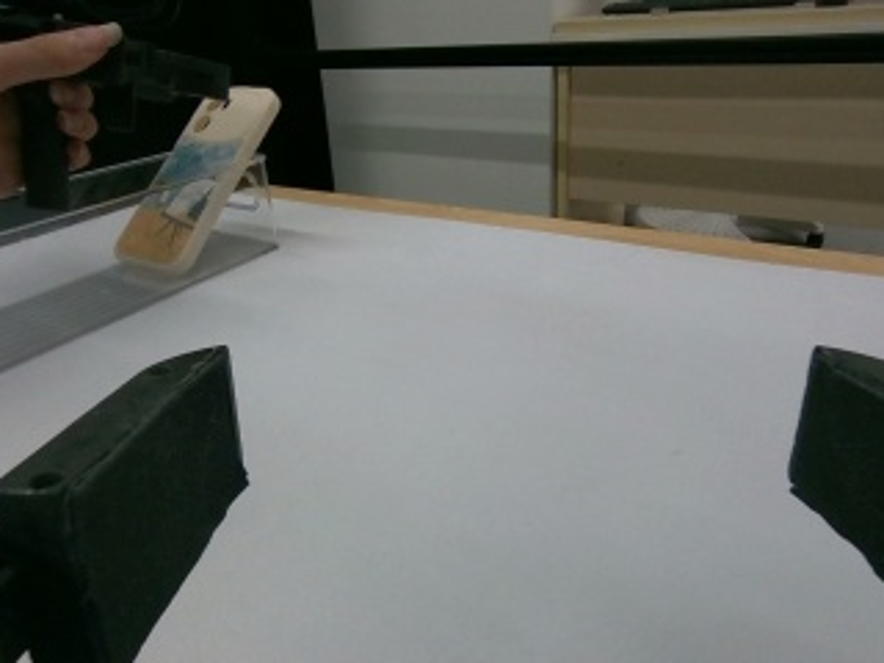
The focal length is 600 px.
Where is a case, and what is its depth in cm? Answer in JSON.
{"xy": [194, 172], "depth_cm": 45.4}
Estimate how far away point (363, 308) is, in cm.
37.8
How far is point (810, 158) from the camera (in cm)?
126.9
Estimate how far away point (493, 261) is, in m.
0.436
